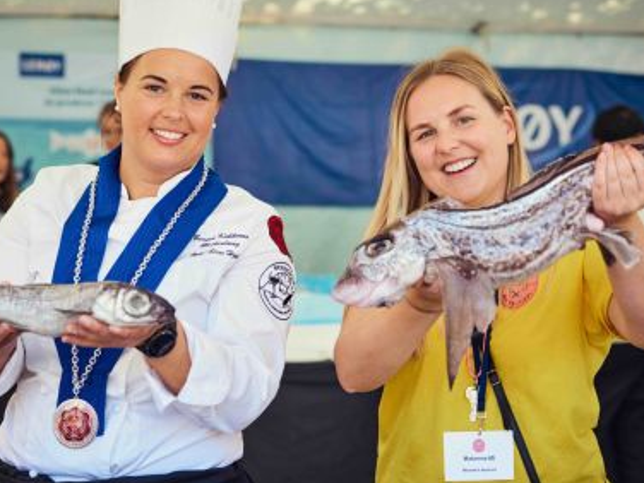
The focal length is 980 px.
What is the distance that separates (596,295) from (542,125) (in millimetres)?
4752

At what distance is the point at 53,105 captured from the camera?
19.8 feet

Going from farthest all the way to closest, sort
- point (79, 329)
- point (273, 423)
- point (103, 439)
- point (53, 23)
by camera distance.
point (53, 23) > point (273, 423) > point (103, 439) > point (79, 329)

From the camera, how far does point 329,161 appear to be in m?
6.34

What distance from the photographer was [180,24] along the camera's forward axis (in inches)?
79.1

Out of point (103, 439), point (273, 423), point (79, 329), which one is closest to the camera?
point (79, 329)

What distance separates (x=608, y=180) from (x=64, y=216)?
1.11m

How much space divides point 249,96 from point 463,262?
4.89 meters

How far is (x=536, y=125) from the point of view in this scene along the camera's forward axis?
6481 millimetres

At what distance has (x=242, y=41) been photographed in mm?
6152

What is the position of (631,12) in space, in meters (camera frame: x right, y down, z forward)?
(1.96, -1.45, 6.25)

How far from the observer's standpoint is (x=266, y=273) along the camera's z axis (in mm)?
1952

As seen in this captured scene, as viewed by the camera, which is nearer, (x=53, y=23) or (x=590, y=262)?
(x=590, y=262)

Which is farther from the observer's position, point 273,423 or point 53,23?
point 53,23

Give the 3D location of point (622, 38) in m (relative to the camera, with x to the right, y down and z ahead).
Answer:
(1.99, -1.35, 6.53)

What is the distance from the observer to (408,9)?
239 inches

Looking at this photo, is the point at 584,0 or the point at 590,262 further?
the point at 584,0

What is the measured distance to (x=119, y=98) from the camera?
6.69 feet

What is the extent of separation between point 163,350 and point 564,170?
711mm

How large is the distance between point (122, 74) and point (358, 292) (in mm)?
903

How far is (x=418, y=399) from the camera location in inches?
75.8

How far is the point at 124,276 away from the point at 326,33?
4.61 meters

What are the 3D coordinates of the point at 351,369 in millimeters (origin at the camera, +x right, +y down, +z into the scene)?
(55, 236, 1828)
